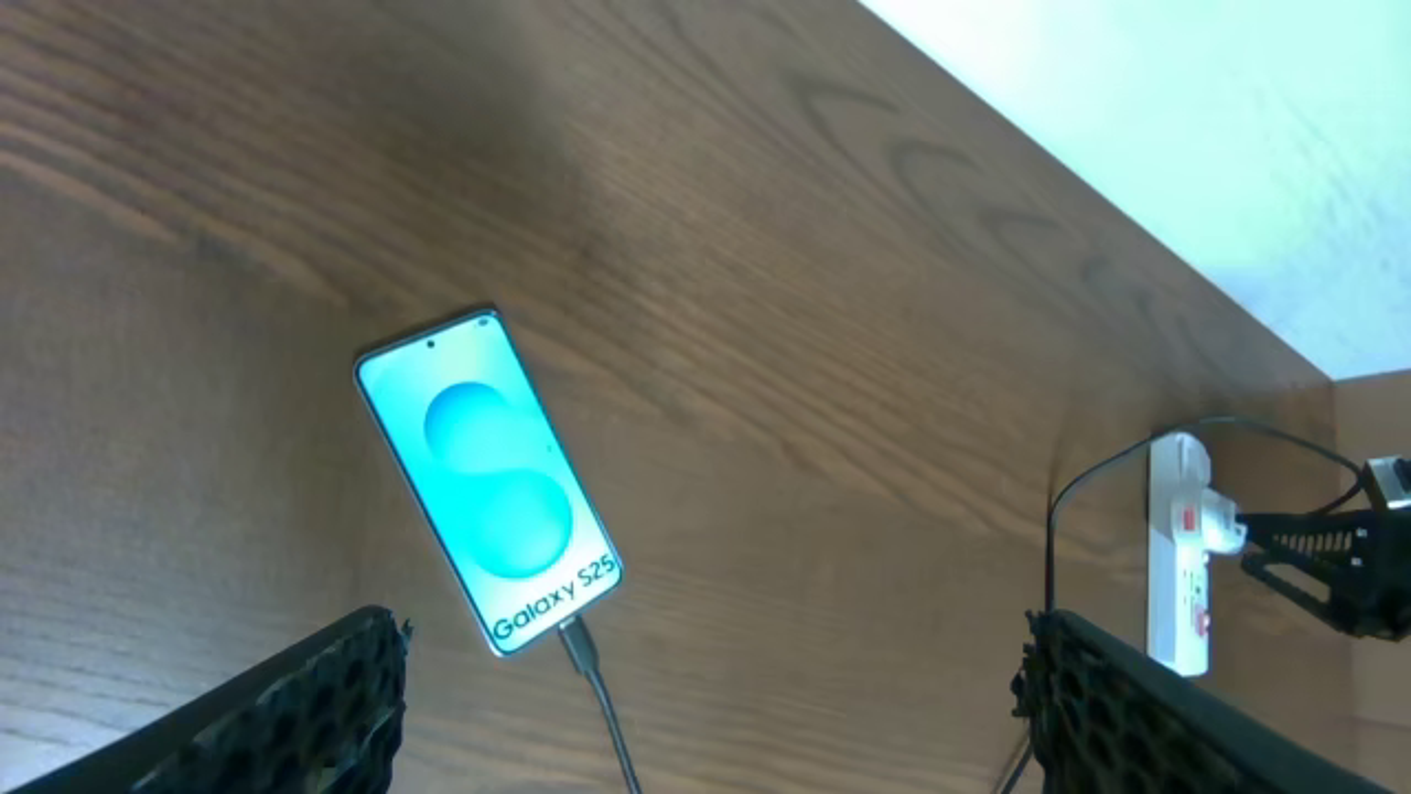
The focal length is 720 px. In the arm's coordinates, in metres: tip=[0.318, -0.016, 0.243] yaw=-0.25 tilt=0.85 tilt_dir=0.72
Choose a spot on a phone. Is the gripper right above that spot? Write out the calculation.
Phone: at (444, 382)
Going straight down, the gripper lands at: (381, 580)
Offset right in the picture ≈ 0.015 m
Offset up in the picture ≈ 0.086 m
Picture right, in the arm's axes = (cos(yaw), sin(yaw)) = (cos(-0.25), sin(-0.25)) = (0.969, -0.247)
Picture up, in the arm's axes = (-sin(yaw), cos(yaw)) = (0.247, 0.969)
Move = offset right × picture right + offset up × picture up = 0.015 × (0.969, -0.247) + 0.086 × (0.247, 0.969) = (0.036, 0.080) m
Target = tip + move = (0.318, -0.016) + (0.036, 0.080) = (0.354, 0.064) m
Length of the move = √(0.036² + 0.080²) = 0.088 m
Lined up (within 0.02 m)? 0.088 ≥ 0.02, so no
